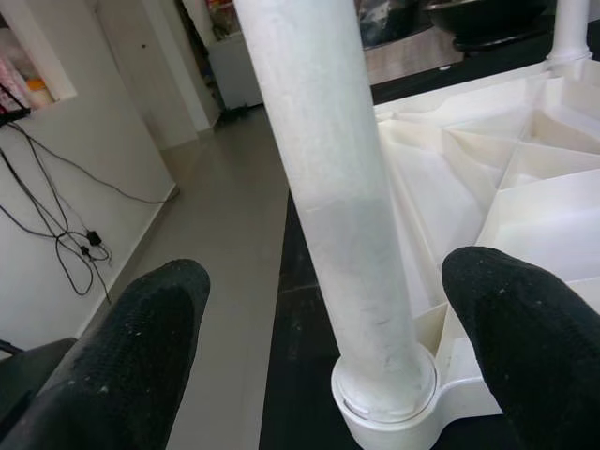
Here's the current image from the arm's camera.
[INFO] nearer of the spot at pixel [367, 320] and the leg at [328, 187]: The leg at [328, 187]
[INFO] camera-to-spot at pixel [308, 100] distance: 11.0 cm
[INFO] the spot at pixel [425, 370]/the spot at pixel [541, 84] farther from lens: The spot at pixel [541, 84]
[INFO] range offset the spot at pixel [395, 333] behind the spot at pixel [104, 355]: 9.5 cm
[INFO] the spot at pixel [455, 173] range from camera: 42.6 cm
